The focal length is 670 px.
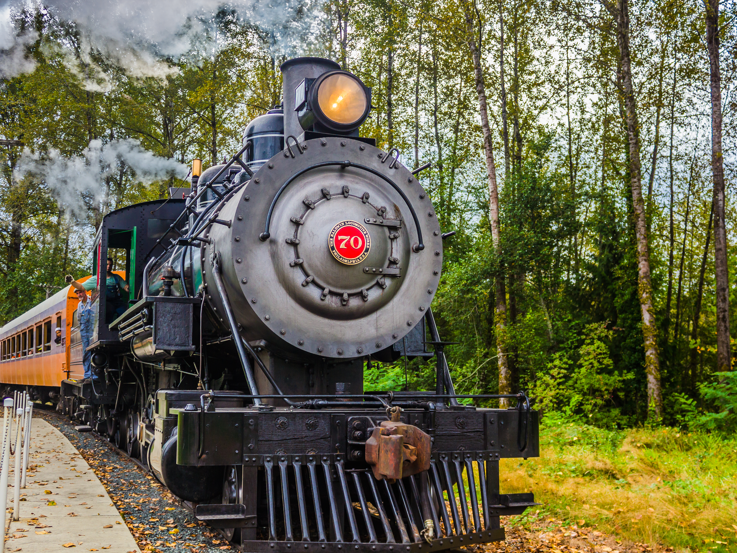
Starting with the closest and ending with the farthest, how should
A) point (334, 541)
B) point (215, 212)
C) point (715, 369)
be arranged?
1. point (334, 541)
2. point (215, 212)
3. point (715, 369)

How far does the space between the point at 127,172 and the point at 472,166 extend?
13509 mm

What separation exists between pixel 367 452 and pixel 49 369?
11394 mm

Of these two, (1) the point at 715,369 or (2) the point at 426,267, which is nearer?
(2) the point at 426,267

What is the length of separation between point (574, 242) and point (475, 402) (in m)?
12.2

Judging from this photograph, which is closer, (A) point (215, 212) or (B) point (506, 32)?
(A) point (215, 212)

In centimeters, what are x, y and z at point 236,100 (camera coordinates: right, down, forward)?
(-394, -525, 1988)

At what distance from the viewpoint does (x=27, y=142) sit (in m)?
25.8

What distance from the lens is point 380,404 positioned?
4.33 metres

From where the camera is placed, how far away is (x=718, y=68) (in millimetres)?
12399

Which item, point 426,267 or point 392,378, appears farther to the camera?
point 392,378

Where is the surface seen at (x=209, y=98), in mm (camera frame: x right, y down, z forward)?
(-4799, -5370, 20168)

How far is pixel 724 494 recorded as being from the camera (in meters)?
6.36

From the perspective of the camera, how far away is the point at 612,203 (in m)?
16.3

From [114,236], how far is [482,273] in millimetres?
9127

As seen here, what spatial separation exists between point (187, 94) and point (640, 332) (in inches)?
669

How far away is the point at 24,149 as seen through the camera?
29.9m

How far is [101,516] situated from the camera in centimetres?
504

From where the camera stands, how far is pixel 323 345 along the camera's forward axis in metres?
4.39

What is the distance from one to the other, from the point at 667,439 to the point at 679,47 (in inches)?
434

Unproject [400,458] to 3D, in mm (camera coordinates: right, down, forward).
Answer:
(170, 975, 3588)

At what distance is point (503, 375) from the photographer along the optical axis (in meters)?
13.6

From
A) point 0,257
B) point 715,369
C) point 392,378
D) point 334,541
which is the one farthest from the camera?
point 0,257
